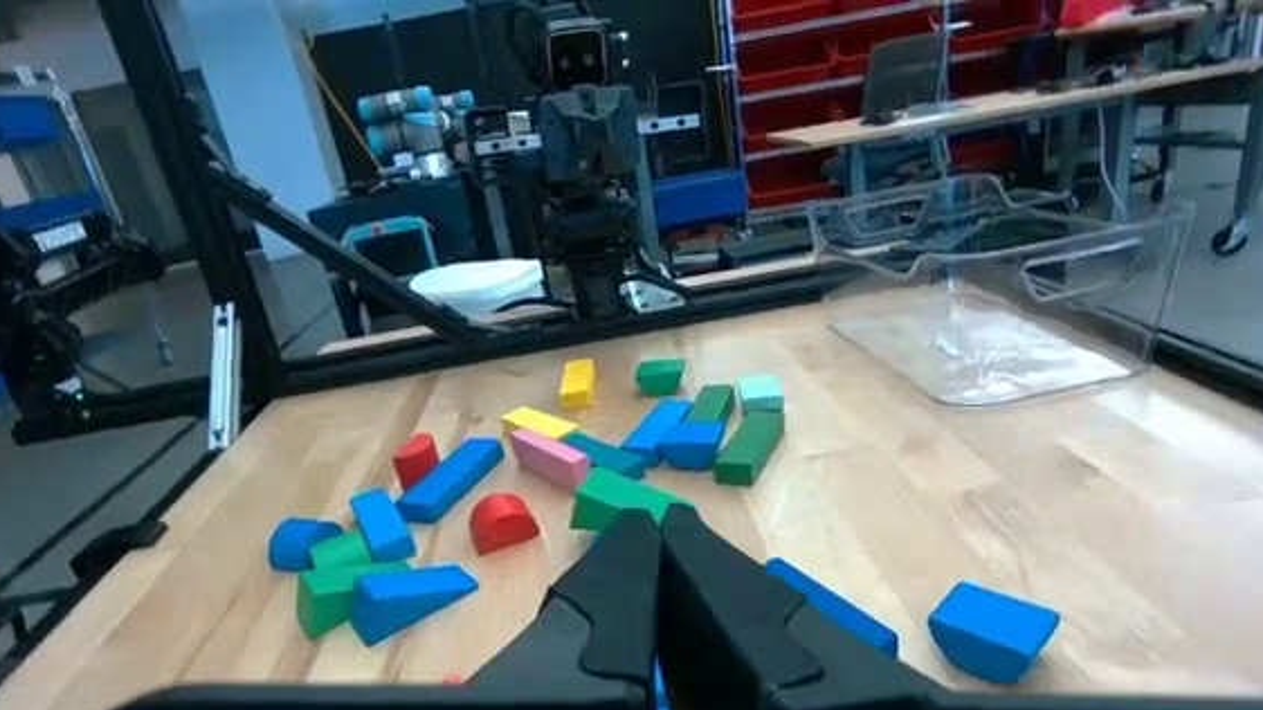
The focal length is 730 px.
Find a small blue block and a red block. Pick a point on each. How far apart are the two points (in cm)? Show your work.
Small blue block: at (994, 627), depth ≈ 27.9 cm
Red block: at (504, 524), depth ≈ 42.2 cm
Difference across the image ≈ 20.7 cm
Depth difference = 42.2 - 27.9 = 14.3 cm
Distance = √(difference across the image² + depth difference²) = √(20.7² + 14.3²) = 25.2 cm
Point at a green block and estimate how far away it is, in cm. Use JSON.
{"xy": [753, 441], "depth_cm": 46.5}
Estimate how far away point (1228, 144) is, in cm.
347.6
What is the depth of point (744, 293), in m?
0.753
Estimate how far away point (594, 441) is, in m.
0.502
